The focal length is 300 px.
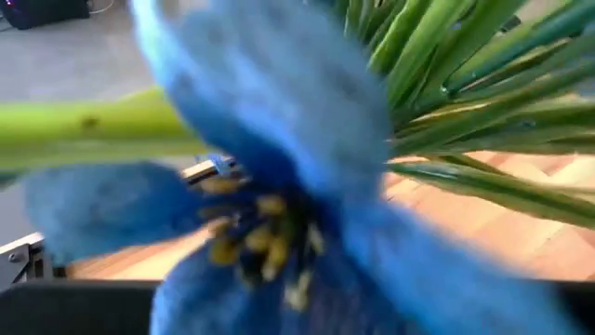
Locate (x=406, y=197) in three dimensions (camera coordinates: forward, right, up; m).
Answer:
(0.346, 0.123, -0.031)

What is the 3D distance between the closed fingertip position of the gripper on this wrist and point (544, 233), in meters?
0.337

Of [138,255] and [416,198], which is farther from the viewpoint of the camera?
[416,198]

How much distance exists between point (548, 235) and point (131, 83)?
2.092 m

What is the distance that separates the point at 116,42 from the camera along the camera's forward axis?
6.834 feet

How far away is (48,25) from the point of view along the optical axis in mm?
2181

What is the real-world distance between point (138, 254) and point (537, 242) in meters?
0.415

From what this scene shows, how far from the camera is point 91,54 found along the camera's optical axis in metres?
1.998

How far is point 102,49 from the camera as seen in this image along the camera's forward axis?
2029 mm

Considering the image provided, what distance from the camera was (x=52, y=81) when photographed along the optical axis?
1.834 metres

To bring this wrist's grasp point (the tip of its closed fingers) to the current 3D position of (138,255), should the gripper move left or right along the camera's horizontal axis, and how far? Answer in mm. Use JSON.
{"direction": "left", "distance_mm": 171}

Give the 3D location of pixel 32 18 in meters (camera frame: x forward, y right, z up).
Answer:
(2.110, -1.888, 1.074)

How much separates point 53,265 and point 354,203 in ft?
1.097

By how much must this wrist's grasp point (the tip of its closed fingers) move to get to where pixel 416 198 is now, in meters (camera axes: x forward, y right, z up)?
(0.236, 0.124, -0.013)

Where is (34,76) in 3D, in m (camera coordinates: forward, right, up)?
(1.852, -1.645, 0.581)

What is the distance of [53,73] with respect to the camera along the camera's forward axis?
6.149ft

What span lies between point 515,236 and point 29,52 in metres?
2.761

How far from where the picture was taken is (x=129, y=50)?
6.658 feet

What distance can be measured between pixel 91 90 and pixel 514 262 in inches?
85.29

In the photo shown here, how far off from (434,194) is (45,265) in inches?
15.89

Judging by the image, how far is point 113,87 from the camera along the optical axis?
5.929ft

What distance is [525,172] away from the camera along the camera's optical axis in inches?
14.61
